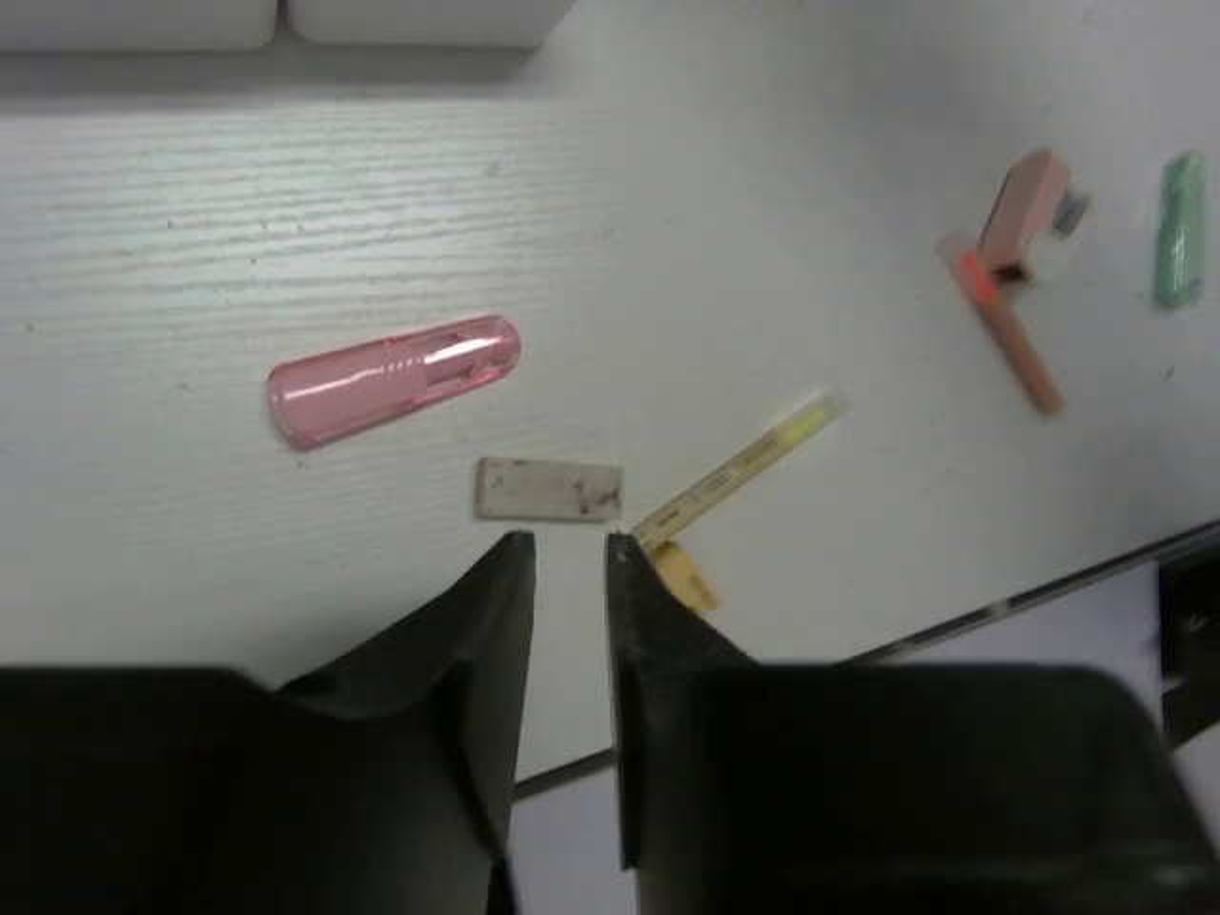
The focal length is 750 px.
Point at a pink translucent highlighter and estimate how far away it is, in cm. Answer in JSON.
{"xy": [332, 395], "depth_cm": 23.8}
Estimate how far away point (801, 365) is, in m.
0.328
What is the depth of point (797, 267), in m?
0.324
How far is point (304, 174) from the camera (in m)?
0.243
